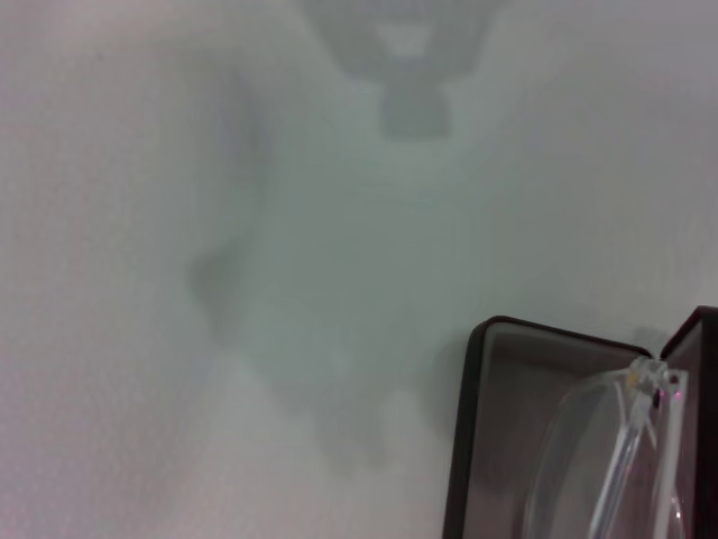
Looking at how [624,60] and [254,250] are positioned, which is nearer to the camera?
[254,250]

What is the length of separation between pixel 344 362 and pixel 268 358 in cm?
2.7

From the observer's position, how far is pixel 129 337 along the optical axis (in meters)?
0.228

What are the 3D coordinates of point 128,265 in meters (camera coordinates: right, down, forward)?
(-0.081, -0.002, 0.233)

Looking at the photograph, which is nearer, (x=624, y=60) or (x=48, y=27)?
(x=48, y=27)

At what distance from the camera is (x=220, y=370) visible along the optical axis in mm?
231

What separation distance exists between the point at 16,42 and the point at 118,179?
0.206ft

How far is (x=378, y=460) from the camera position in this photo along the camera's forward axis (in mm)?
235

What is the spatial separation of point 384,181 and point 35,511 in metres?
0.161

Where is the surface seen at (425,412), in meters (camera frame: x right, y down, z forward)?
(0.021, 0.050, 0.242)

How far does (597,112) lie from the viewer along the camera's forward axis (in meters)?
0.287

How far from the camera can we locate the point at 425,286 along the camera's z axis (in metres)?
0.254

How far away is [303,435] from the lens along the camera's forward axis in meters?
0.232

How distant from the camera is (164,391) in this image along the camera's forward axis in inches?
8.90

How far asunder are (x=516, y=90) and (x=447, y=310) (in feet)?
0.326

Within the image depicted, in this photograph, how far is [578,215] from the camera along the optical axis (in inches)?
10.76

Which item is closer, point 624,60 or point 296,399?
point 296,399
